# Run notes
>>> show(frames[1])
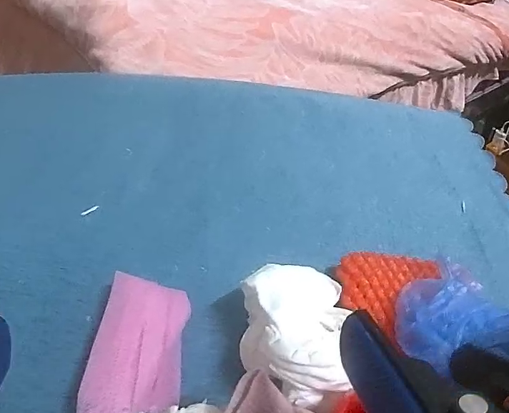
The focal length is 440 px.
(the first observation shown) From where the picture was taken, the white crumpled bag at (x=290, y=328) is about 7.0 inches away.
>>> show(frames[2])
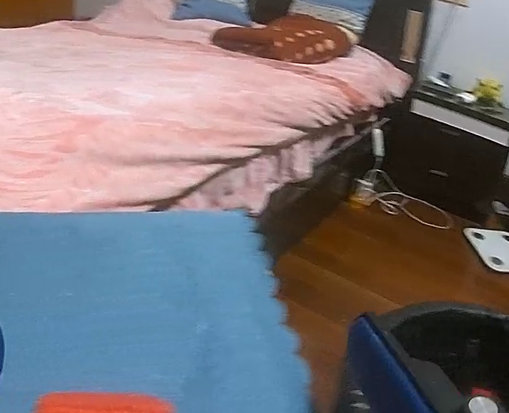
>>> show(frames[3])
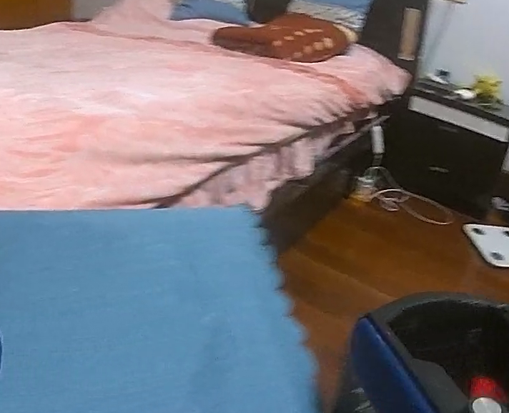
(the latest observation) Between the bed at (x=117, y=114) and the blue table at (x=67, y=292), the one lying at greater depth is the bed.
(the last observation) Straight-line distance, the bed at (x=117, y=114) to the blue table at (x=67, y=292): 19.2 inches.
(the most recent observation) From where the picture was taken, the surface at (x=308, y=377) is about 13.6 inches away.
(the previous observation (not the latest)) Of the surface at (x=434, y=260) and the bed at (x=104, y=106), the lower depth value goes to the bed at (x=104, y=106).
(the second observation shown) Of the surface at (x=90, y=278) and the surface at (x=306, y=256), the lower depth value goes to the surface at (x=90, y=278).
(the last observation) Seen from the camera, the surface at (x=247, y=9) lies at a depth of 89.9 inches.
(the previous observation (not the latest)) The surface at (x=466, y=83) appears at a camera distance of 75.8 inches.
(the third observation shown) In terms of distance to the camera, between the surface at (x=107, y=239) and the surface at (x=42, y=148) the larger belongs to the surface at (x=42, y=148).
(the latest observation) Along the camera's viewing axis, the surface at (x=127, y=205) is 27.5 inches out.
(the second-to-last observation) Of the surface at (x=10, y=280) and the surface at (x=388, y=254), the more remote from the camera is the surface at (x=388, y=254).
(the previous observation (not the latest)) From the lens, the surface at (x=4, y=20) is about 106.9 inches away.
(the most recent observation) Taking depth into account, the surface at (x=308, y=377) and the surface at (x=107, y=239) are 10.4 inches apart.
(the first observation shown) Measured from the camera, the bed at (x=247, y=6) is 26.3 inches away.
